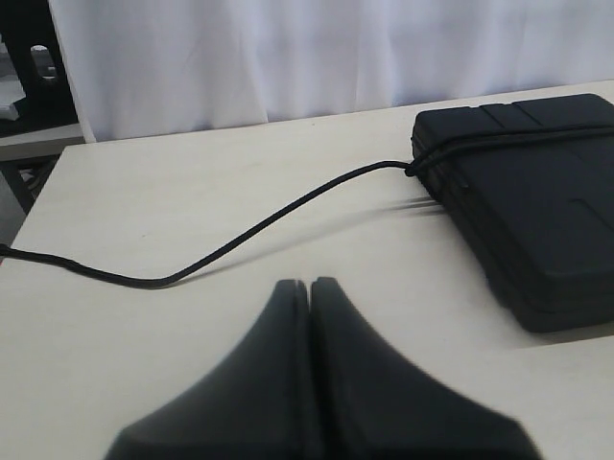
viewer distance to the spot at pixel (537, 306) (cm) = 33
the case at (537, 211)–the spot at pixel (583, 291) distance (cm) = 7
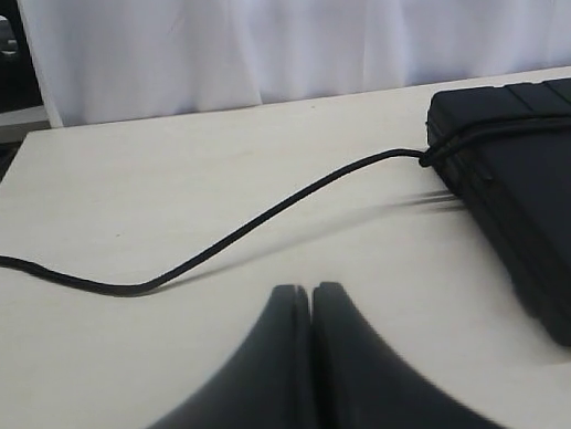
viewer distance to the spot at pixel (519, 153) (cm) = 42
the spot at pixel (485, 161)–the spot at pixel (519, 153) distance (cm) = 3
